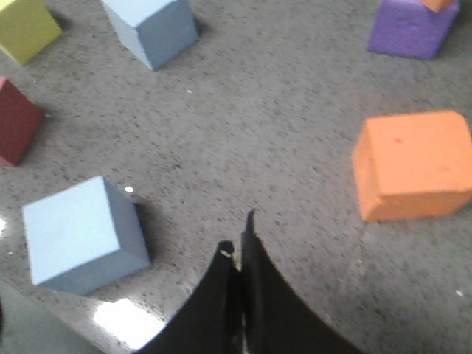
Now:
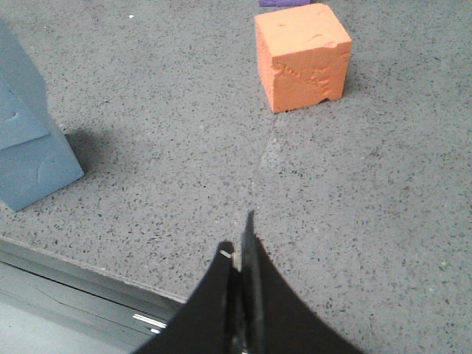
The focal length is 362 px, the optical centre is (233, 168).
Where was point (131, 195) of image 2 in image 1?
hidden
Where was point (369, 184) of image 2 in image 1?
out of view
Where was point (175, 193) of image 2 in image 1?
hidden
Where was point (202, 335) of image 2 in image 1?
on the gripper
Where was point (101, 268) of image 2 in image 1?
out of view
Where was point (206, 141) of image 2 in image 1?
[281, 244]
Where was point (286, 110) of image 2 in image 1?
[378, 221]
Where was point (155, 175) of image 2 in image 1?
hidden
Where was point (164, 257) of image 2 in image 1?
out of view
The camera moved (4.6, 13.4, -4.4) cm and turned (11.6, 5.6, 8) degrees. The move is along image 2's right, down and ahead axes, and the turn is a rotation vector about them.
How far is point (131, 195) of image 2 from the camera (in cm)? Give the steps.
In image 1: hidden, so can't triangulate
Estimated depth ≈ 28.5 cm
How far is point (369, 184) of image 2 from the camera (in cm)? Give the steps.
In image 1: out of view, so can't triangulate
Estimated depth ≈ 26.8 cm
